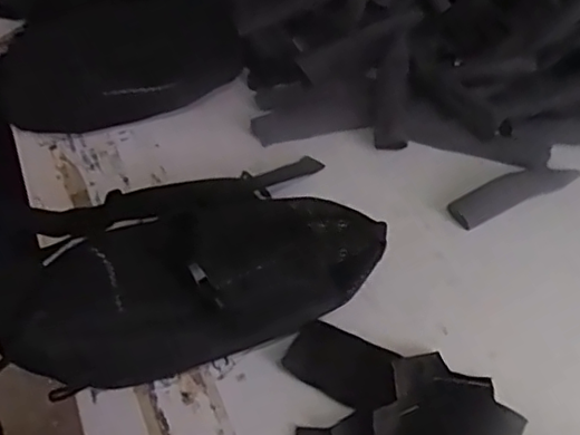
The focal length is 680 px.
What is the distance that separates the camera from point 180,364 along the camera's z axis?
49.7 centimetres

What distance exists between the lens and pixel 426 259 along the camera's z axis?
585 mm

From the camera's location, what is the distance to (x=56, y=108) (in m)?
0.756

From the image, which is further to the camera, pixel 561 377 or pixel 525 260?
pixel 525 260

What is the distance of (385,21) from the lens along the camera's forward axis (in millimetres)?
772

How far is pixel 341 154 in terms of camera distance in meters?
0.688

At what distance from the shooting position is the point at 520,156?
674mm

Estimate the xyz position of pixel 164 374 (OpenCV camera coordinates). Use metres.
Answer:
(-0.091, 0.114, 0.499)

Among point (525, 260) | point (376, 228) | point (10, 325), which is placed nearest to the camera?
point (10, 325)

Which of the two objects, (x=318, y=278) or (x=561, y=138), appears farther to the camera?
(x=561, y=138)

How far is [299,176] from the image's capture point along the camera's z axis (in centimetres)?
66.1

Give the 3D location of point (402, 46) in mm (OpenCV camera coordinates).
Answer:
(128, -195, 772)

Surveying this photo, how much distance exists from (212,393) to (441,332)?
0.183 m

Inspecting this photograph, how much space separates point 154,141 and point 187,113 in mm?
50

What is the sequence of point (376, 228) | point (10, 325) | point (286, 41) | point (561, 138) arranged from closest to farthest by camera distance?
point (10, 325), point (376, 228), point (561, 138), point (286, 41)

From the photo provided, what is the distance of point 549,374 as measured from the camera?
0.519 meters

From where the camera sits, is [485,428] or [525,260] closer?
[485,428]

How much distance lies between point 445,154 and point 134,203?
312mm

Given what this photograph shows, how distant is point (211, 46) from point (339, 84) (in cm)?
14.7

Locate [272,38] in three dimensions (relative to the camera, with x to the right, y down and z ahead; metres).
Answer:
(-0.019, -0.201, 0.766)

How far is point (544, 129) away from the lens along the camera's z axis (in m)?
0.689

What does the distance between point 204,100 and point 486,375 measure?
417 mm

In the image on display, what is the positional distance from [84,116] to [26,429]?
0.819 m
